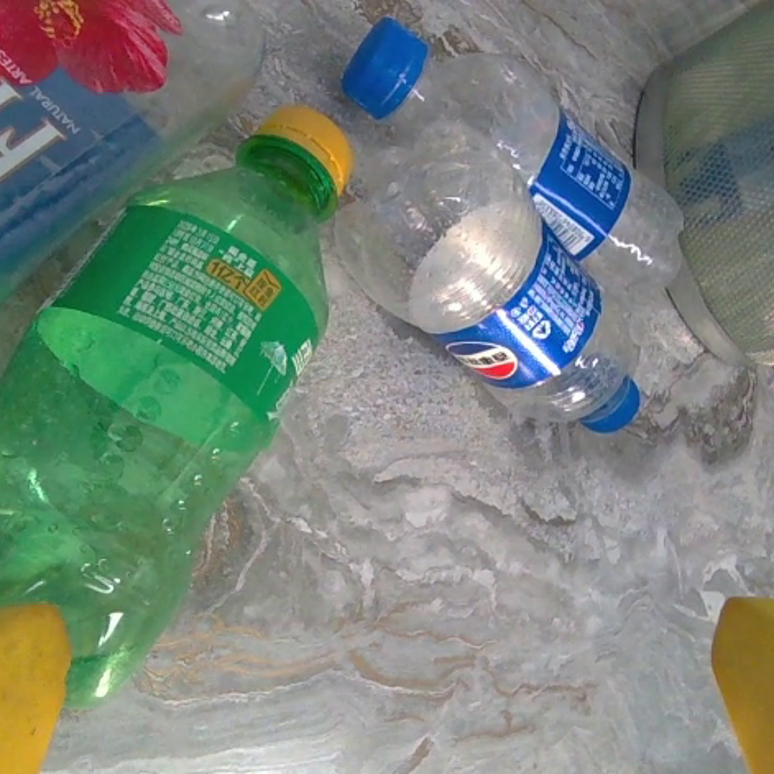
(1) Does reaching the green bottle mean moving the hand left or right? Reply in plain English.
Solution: From the hand's current position, the green bottle is to the left.
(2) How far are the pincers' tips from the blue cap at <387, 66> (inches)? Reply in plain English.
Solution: Distance from the fingertips to the blue cap at <387, 66>: 7.6 inches.
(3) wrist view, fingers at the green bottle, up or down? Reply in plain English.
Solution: In the wrist camera frame, the gripper points at the green bottle by going up.
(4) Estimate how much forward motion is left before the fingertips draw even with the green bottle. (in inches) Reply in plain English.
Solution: Along the gripper's pointing direction, the green bottle lies ahead of the fingertips by 1.8 inches.
